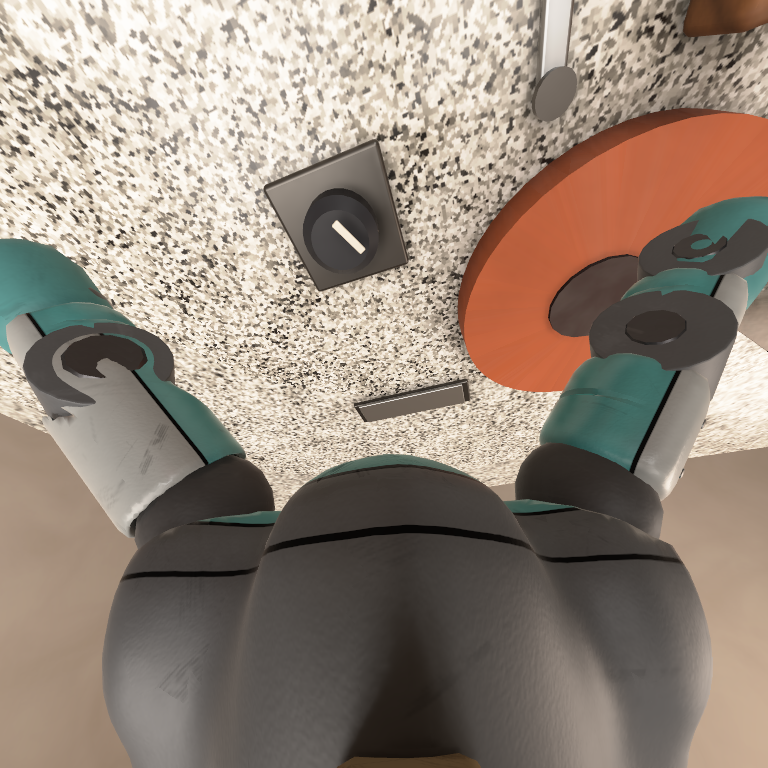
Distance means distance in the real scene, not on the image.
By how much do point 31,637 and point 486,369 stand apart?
2.05m

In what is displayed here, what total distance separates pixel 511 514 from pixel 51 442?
207.1 cm

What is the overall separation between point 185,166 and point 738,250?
317 mm

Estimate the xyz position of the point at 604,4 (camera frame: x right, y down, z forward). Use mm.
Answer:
(133, -229, 170)

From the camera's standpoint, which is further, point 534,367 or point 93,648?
point 93,648

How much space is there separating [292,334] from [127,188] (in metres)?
0.18

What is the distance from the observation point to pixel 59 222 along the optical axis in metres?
0.25

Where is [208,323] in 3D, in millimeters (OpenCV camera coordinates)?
(-206, -71, 332)

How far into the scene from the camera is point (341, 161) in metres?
0.22

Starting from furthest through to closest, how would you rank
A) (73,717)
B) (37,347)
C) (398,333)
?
(73,717)
(398,333)
(37,347)

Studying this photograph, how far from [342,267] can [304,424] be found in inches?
12.46

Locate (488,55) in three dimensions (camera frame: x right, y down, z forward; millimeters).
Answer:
(68, -214, 184)

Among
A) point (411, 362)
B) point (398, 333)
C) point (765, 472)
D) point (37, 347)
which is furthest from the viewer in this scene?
point (765, 472)

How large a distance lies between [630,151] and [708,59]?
7.2 centimetres

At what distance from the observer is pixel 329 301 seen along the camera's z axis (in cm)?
31.5

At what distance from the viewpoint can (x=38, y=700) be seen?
3.721 ft

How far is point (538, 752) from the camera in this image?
2.4 centimetres

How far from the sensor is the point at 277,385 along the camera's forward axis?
0.42m

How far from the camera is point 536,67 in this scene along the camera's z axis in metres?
0.19

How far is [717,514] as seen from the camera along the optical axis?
149.2 cm

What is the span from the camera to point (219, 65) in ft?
0.60

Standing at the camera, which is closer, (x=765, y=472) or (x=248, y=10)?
(x=248, y=10)
